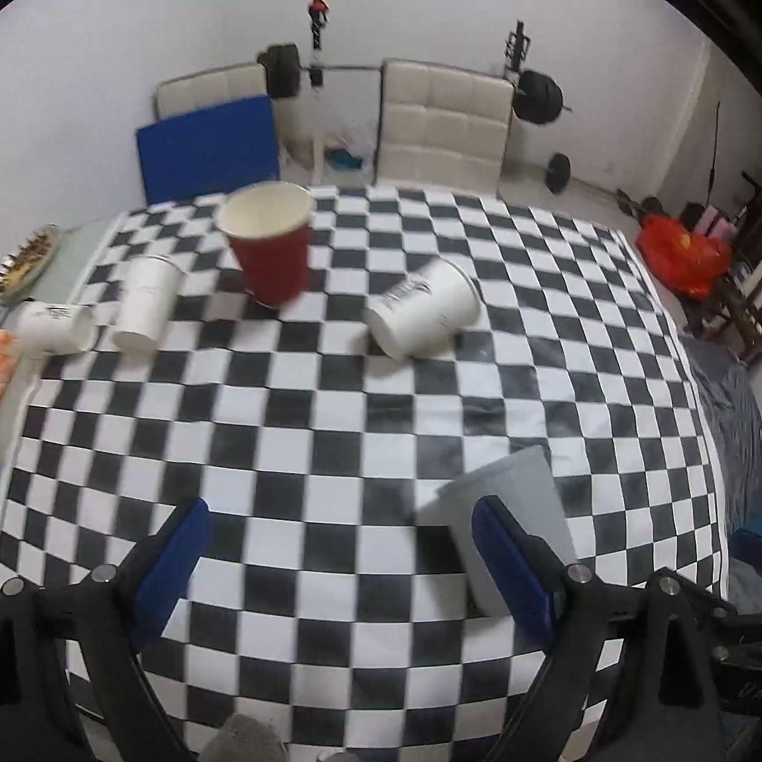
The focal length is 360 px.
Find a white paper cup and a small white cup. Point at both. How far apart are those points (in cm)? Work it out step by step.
White paper cup: at (438, 300), depth ≈ 28.8 cm
Small white cup: at (47, 329), depth ≈ 29.8 cm
Offset in the image plane ≈ 40.6 cm
Depth offset = 29.8 − 28.8 = 1.0 cm
Total distance = √(offset in the image plane² + depth offset²) = √(40.6² + 1.0²) = 40.6 cm
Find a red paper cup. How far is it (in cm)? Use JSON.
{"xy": [262, 220], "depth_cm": 27.4}
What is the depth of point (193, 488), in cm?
27.8
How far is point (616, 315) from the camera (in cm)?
36.1
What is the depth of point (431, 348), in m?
0.34
